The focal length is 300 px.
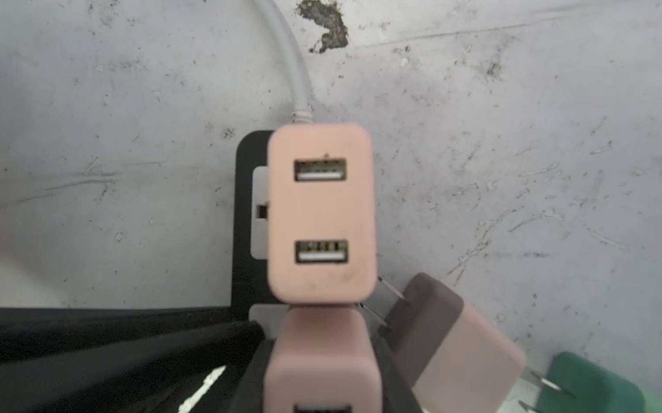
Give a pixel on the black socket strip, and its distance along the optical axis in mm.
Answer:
(248, 223), 117 mm

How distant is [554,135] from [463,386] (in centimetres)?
11.8

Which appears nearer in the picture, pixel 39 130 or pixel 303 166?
pixel 303 166

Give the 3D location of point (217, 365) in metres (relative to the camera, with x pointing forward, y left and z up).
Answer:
(0.096, 0.036, -0.047)

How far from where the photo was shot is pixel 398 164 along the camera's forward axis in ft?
0.485

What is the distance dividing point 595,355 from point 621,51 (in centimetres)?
14.0

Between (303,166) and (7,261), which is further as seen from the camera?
(7,261)

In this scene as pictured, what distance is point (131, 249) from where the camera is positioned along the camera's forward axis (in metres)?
0.145

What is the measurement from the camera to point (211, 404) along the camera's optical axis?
3.62 inches

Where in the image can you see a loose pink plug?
(459,368)

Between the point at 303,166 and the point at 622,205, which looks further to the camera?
the point at 622,205

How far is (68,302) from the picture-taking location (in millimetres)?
144

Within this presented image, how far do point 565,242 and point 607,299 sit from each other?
0.098ft

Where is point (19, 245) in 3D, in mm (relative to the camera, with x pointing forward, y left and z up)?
(144, 157, -18)

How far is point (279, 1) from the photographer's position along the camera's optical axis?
0.150 m

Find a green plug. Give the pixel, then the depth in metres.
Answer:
(606, 408), 0.121 metres

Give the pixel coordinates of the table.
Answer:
(86, 67)

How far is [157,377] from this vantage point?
7.8cm

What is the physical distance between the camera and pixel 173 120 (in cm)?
14.7

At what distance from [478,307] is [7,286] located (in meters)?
0.230

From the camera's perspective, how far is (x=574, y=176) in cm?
14.9
